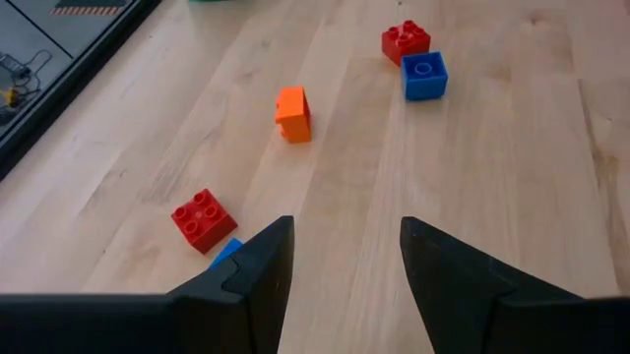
wrist view, fingers at the orange block at pixel [293, 112], up or down?
Up.
Is 0.3 metres more than the distance from the fingertips to the red block at pixel [205, 218]?
Yes.
Which way is the orange block at pixel [293, 112] from the gripper, left or right?
Left.
remaining end effector advance to the orange block at pixel [293, 112]? Roughly is fine.
0.15 metres.
